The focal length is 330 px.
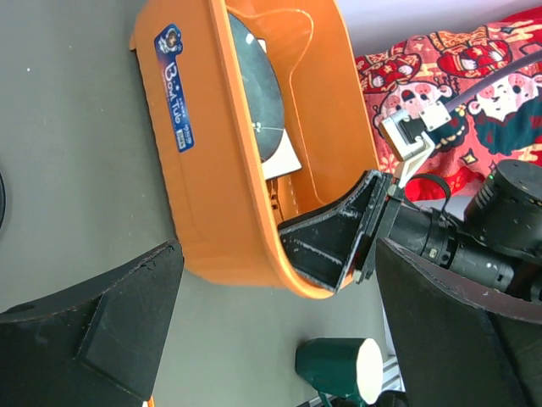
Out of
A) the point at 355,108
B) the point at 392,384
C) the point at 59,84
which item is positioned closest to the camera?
the point at 59,84

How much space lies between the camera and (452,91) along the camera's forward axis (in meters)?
0.583

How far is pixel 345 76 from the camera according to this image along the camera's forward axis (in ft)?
1.451

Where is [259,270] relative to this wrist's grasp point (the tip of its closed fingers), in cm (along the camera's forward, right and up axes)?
(12.4, -1.4, -3.5)

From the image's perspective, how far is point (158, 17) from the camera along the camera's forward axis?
1.030 ft

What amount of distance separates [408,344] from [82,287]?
0.103 meters

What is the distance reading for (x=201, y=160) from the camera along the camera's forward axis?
11.80 inches

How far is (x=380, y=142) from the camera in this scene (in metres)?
0.616

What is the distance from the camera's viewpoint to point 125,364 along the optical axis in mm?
95

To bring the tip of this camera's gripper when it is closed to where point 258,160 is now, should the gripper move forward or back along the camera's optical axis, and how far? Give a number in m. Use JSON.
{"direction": "forward", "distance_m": 0.115}

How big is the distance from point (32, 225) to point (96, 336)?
0.252 metres

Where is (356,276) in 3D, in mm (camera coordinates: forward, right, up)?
(271, 66, -60)

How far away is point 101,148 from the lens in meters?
0.332

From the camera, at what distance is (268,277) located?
0.272 meters

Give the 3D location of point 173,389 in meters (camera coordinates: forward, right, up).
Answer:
(0.346, -0.108, -0.196)

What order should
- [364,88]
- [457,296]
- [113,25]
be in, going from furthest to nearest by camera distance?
1. [364,88]
2. [113,25]
3. [457,296]

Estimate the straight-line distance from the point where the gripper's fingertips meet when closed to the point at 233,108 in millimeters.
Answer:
152

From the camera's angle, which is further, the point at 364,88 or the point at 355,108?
the point at 364,88

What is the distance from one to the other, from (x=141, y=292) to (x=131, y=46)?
1.172 feet

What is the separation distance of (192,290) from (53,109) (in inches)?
9.20

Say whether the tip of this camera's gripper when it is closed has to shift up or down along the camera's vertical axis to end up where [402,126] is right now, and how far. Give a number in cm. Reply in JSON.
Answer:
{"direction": "up", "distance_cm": 8.4}

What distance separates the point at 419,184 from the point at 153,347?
638 millimetres

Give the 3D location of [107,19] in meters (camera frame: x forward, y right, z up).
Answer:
(0.362, -0.186, 0.203)

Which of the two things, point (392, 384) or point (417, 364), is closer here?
point (417, 364)

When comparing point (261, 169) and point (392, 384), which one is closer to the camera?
point (261, 169)

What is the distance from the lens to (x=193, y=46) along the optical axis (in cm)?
28.7

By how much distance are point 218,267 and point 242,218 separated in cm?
6.7
